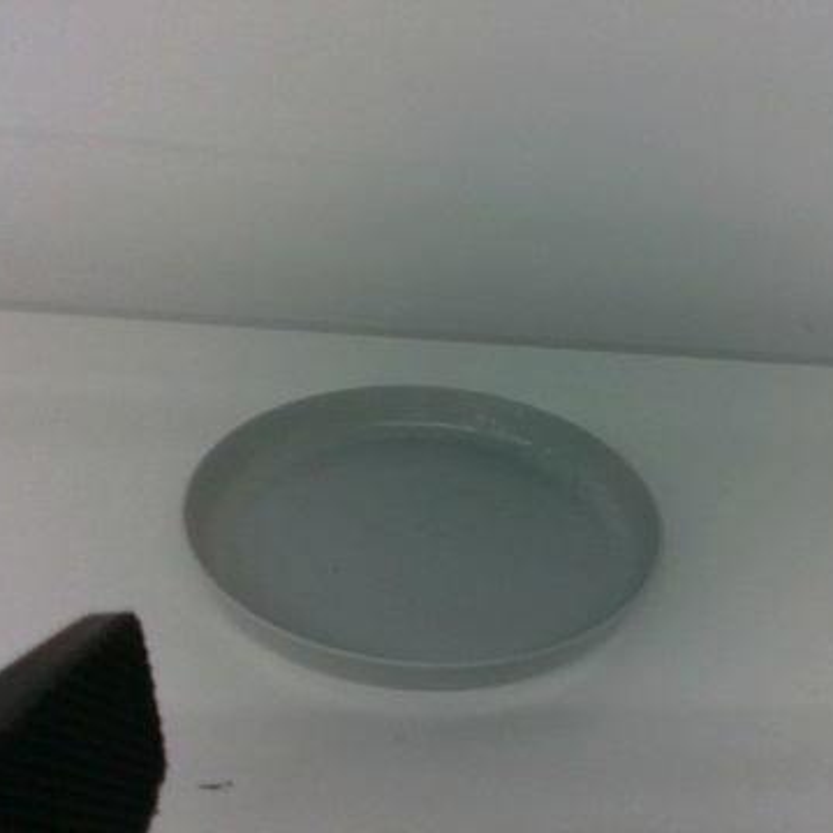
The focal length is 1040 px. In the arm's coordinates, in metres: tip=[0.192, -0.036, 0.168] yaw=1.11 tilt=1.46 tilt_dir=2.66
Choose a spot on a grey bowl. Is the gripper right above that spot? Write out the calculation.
Grey bowl: at (426, 528)
Where the gripper would land: below the picture
Error right in the picture ≈ -0.025 m
Error up in the picture ≈ 0.275 m
Picture right, in the arm's axes = (cos(yaw), sin(yaw)) = (cos(1.11), sin(1.11)) = (0.445, 0.896)
Picture up, in the arm's axes = (-sin(yaw), cos(yaw)) = (-0.896, 0.445)
Move = error right × picture right + error up × picture up = -0.025 × (0.445, 0.896) + 0.275 × (-0.896, 0.445) = (-0.258, 0.100) m
Goal = tip + move = (0.192, -0.036) + (-0.258, 0.100) = (-0.066, 0.064) m
Length of the move = √((-0.258)² + 0.100²) = 0.277 m
Lined up (within 0.02 m)? 0.277 ≥ 0.02, so no
